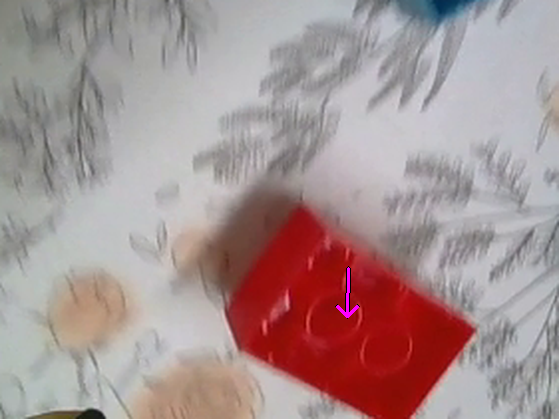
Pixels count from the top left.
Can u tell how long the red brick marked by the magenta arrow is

about 5.1 centimeters

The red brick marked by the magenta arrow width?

about 3.1 centimeters

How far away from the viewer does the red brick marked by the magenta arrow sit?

about 17.1 centimeters

